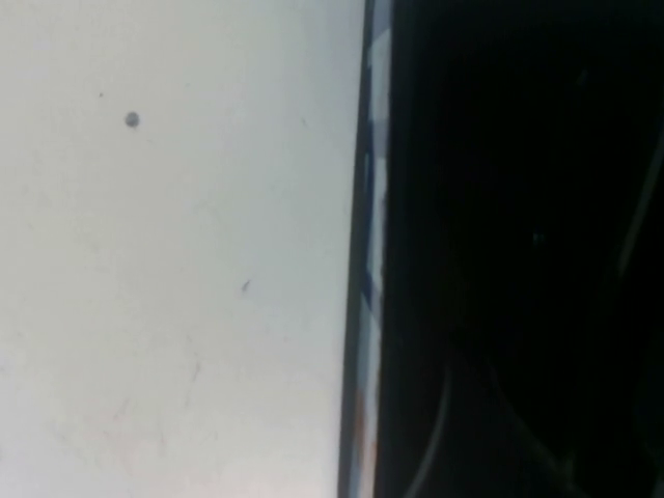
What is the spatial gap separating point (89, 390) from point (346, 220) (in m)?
0.076

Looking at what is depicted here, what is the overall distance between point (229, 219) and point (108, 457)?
6.8cm

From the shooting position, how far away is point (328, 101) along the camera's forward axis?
0.146m

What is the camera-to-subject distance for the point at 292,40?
0.469ft

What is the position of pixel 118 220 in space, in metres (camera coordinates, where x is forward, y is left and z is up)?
(0.149, 0.050, 0.010)

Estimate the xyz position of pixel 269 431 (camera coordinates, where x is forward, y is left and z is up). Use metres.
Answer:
(0.161, 0.016, -0.043)

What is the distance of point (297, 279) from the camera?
0.504 ft

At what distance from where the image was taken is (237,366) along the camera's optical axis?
0.157m

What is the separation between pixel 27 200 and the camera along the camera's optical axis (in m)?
0.147

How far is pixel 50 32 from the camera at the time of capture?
0.140 metres

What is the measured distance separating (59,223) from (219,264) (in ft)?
0.124

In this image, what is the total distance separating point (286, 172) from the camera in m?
0.148

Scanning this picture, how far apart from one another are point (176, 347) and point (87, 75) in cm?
6.6

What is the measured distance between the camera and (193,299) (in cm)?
15.3

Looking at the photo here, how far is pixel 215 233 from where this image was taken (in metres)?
0.150

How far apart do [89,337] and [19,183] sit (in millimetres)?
40

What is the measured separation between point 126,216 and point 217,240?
0.071 ft

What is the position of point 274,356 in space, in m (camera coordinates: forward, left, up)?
(0.157, 0.014, -0.024)
